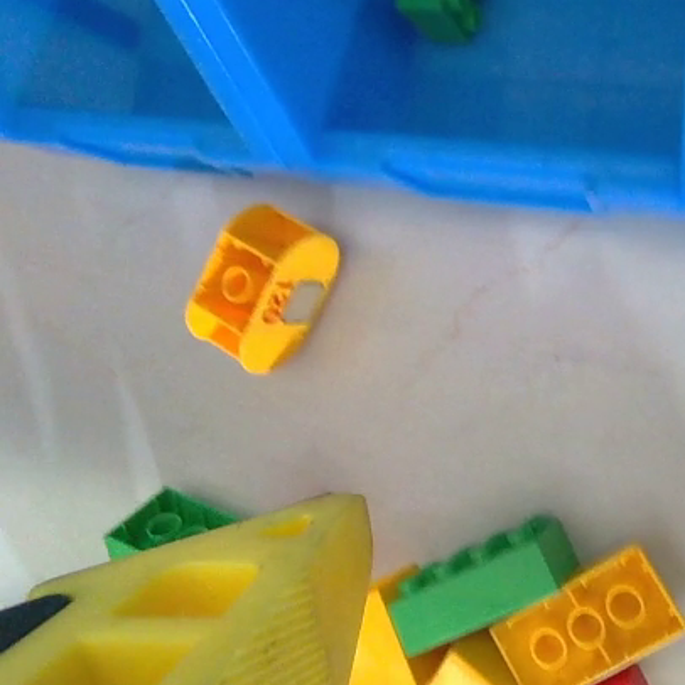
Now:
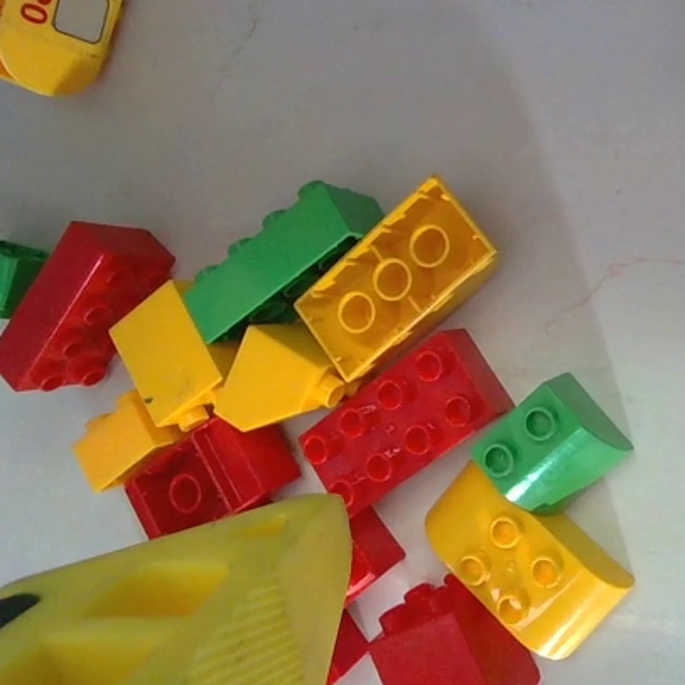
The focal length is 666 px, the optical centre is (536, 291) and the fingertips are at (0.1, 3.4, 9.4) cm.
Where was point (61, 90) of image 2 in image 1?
[273, 367]
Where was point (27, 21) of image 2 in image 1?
[265, 322]
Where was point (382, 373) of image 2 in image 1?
out of view
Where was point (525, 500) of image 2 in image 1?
out of view
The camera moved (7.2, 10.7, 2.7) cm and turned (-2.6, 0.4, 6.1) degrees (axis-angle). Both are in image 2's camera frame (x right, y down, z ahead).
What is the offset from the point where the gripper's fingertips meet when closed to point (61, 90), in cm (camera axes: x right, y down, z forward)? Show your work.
Same point in image 1: (273, 367)
Lens distortion: small
Without the rotation = (273, 367) rotated by (2.6, -0.4, -6.1) degrees = (277, 364)
Parallax in y = 364 - 90 = 274 px
Pixels from centre = 364 - 291 = 73 px
Depth = (focal length * move down - pixels from centre * move ahead) / parallax = (666 * 10.7 - 73 * 2.7) / 274 = (7126.2 - 197.1) / 274 = 6929.1 / 274 = 25.3 cm
Right of the camera ~ -18.3 cm
Down from the camera ~ -7.8 cm
From the fingertips = (right, down, depth) - fingertips = (-18.3, -7.8, 25.3) - (0.1, 3.4, 9.4) = (-18.4, -11.2, 15.9) cm
Is that point where the fingertips would close? no
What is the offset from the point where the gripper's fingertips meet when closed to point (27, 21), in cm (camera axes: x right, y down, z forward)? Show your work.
Same point in image 1: (265, 322)
Lens distortion: small
Without the rotation = (265, 322) rotated by (2.6, -0.4, -6.1) degrees = (263, 321)
Parallax in y = 321 - 21 = 300 px
Pixels from centre = 321 - 291 = 30 px
Depth = (focal length * move down - pixels from centre * move ahead) / parallax = (666 * 10.7 - 30 * 2.7) / 300 = (7126.2 - 81) / 300 = 7045.2 / 300 = 23.5 cm
Right of the camera ~ -18.2 cm
Down from the camera ~ -9.7 cm
From the fingertips = (right, down, depth) - fingertips = (-18.2, -9.7, 23.5) - (0.1, 3.4, 9.4) = (-18.3, -13.1, 14.1) cm
Is that point where the fingertips would close? no
